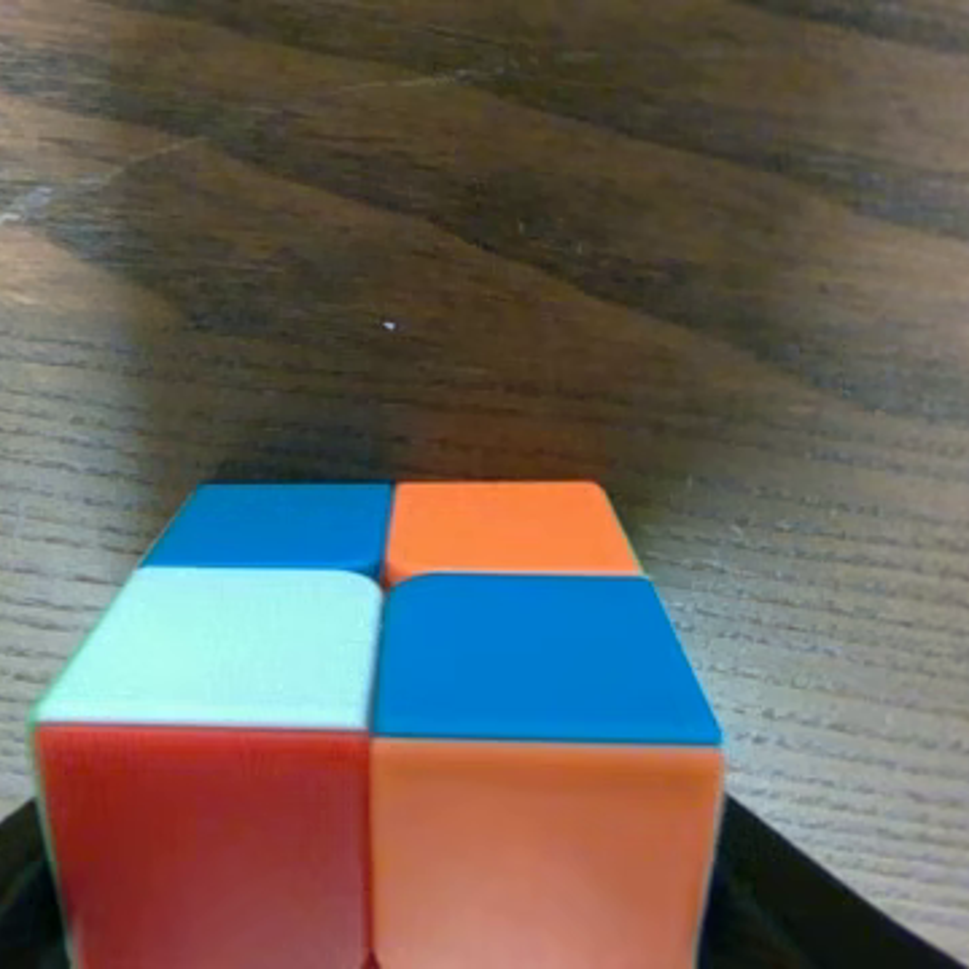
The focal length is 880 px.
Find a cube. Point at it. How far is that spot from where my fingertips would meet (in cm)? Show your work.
Where the fingertips would meet: pixel (367, 796), depth ≈ 9.5 cm
Cube: pixel (378, 771), depth ≈ 6.3 cm
Forward = object depth - fingertip depth = 6.3 - 9.5 = -3.2 cm
Right of the fingertips ≈ 0.1 cm
Down from the fingertips ≈ -1.3 cm
Total distance = √(forward² + right² + down²) = √((-3.2)² + 0.1² + (-1.3)²) = 3.5 cm
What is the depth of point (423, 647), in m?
0.07
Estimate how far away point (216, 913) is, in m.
0.07
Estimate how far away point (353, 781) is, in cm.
6.4
